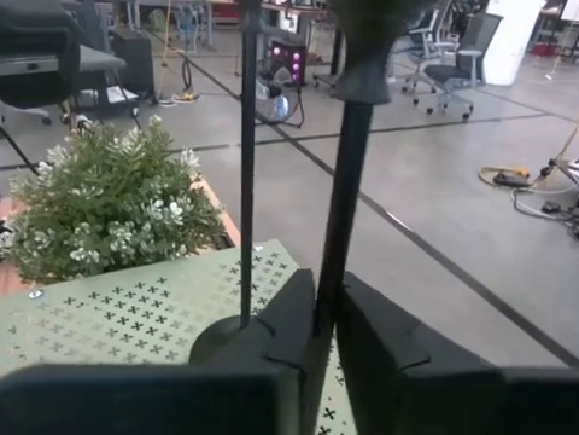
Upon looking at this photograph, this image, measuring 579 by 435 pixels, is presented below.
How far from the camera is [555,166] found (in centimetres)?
299.6

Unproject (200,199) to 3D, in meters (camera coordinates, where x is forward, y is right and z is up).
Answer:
(0.391, -0.088, 0.017)

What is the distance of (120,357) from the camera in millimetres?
239

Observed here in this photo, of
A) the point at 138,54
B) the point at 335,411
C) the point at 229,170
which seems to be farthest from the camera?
the point at 138,54

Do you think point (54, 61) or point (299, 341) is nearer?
point (299, 341)

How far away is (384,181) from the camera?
274.5cm

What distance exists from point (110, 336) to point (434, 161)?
3.21 meters

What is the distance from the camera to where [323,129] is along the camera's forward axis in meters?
3.55

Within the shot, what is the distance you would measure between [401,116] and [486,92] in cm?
191.3

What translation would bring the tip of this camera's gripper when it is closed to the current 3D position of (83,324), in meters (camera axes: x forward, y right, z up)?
(0.148, -0.146, -0.052)

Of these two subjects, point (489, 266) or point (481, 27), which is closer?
point (489, 266)

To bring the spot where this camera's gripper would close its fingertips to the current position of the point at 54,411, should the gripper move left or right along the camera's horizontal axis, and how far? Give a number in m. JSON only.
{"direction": "left", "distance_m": 0.032}

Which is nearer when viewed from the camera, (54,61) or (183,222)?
(54,61)

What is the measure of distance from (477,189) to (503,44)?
300.5 cm

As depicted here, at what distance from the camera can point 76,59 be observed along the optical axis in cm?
23.9

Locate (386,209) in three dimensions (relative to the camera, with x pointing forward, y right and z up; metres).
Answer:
(2.412, 0.595, 0.048)

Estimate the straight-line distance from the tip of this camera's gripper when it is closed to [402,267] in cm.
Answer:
192.8

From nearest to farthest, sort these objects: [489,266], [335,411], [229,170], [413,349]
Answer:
[413,349] < [335,411] < [489,266] < [229,170]

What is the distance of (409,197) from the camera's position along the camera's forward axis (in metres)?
2.58

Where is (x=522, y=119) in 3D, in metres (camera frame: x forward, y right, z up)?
(4.377, 2.608, 1.099)

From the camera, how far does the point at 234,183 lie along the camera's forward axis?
2541 millimetres

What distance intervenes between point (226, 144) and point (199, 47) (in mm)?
3122

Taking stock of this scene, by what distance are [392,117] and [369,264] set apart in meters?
2.45

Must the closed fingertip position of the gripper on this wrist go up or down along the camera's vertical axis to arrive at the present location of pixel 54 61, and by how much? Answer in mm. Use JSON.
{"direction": "up", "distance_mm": 111}

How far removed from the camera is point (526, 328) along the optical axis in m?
1.65

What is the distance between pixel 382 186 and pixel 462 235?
0.65 meters

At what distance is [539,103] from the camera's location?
485.1cm
